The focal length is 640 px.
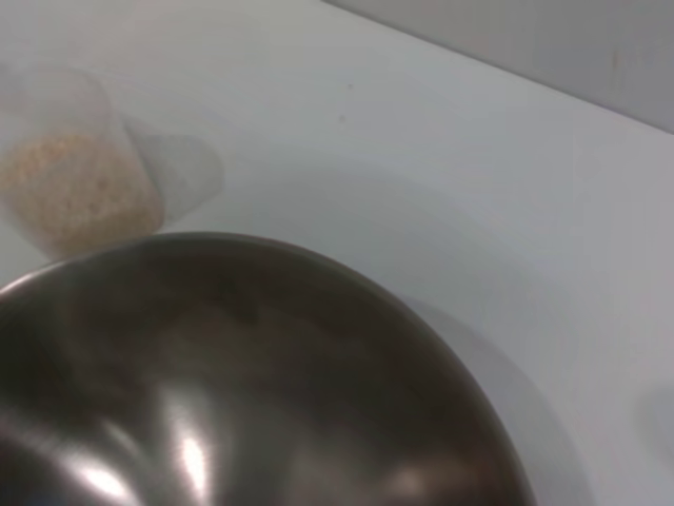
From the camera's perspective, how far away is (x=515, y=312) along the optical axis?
0.945ft

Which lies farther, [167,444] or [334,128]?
[334,128]

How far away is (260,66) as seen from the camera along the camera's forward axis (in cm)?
38.3

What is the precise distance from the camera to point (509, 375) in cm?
27.3

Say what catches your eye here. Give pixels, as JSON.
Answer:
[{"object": "bowl", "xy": [242, 369]}, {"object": "grain cup", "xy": [67, 158]}]

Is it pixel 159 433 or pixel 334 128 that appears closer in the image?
pixel 159 433

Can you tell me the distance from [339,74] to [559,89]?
0.123m

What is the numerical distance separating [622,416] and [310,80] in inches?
9.49

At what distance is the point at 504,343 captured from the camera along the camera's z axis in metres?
0.281

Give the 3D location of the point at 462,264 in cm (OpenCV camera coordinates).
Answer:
(5.6, 0.5, 30.3)

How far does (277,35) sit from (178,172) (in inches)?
4.54

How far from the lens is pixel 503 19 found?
353 mm

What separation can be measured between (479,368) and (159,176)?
19.6 cm

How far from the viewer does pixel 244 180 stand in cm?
33.9

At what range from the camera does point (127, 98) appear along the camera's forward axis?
38.0 cm

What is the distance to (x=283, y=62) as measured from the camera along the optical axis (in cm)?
38.3

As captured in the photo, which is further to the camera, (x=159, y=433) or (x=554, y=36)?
(x=554, y=36)

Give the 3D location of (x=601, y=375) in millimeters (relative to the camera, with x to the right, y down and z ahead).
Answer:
(108, 51, 270)
